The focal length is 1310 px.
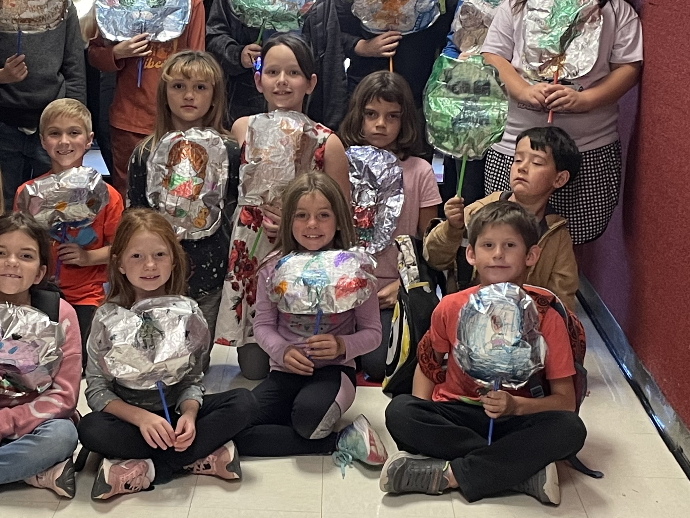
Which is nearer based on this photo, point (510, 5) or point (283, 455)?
point (283, 455)

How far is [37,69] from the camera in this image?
4156 millimetres

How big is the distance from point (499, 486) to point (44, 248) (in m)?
1.26

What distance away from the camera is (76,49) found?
166 inches

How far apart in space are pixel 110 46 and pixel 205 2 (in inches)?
14.4

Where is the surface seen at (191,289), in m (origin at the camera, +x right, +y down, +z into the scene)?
(-0.45, 0.09, 3.86)

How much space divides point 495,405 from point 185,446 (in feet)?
2.44

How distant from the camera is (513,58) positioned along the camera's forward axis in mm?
4029

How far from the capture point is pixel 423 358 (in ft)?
10.9

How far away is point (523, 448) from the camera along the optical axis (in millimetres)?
3160

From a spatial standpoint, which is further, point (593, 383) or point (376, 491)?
point (593, 383)

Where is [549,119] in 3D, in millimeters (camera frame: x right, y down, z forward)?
(604, -414, 3953)

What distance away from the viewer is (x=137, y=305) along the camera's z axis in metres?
3.17

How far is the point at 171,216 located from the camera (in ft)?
12.0

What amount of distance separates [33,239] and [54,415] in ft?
1.44

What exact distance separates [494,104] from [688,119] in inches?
21.6

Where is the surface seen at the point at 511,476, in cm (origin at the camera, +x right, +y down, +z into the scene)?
(39, 51, 316)

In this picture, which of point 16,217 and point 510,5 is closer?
point 16,217

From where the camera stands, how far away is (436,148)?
13.0ft

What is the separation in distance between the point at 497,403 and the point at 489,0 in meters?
1.54

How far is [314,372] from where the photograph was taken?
137 inches
